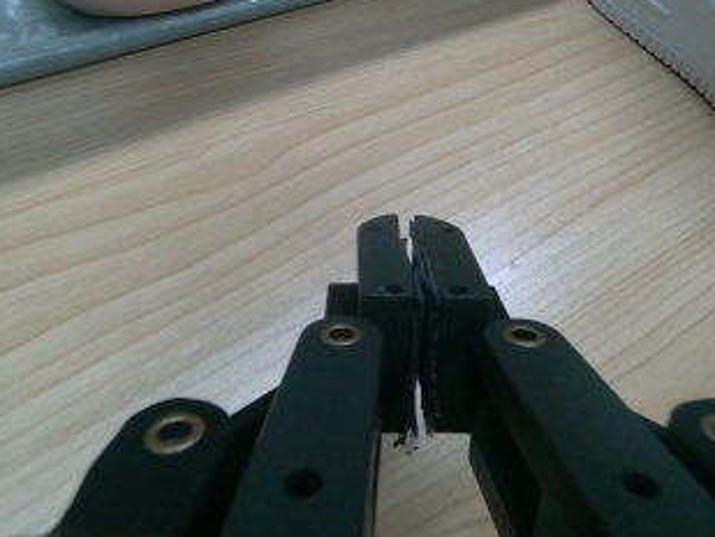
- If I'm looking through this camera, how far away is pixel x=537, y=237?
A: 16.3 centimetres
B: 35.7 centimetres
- A: 16.3 centimetres
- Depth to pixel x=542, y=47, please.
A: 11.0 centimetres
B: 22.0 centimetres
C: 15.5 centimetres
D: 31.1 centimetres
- B: 22.0 centimetres
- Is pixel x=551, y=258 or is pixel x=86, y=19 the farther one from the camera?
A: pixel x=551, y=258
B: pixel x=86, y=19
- B: pixel x=86, y=19
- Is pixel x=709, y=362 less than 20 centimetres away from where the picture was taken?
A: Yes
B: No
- A: Yes
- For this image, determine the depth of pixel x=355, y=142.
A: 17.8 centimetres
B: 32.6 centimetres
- A: 17.8 centimetres
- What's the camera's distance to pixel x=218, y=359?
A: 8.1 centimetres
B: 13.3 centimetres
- B: 13.3 centimetres
